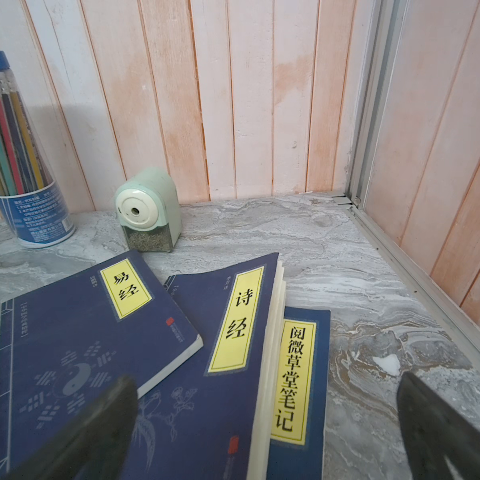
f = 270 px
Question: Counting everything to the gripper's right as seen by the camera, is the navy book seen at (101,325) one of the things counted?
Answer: no

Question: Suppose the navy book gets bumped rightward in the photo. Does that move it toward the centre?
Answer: yes

